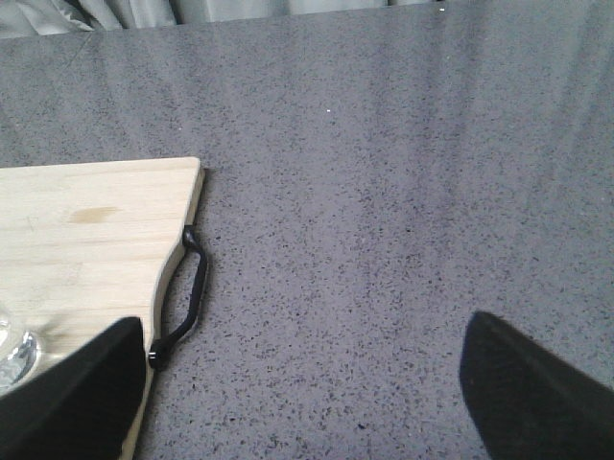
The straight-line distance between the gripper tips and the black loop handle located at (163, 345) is 20 cm.
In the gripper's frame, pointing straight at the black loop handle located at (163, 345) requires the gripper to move down.
